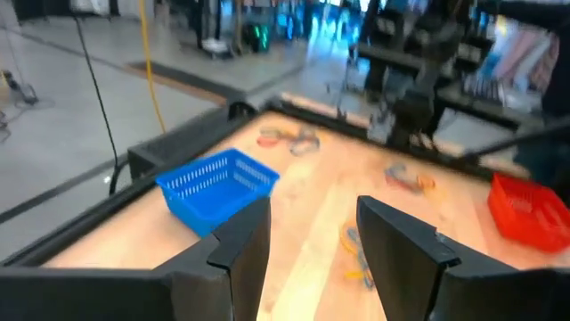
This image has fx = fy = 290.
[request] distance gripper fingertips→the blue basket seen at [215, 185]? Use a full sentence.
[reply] The straight-line distance between the gripper tips and the blue basket is 40.3 cm.
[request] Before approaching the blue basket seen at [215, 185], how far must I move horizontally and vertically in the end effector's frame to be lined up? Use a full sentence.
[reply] The sideways and vertical offset from the gripper's axis to the blue basket seen at [215, 185] is 13.4 cm left and 14.8 cm down.
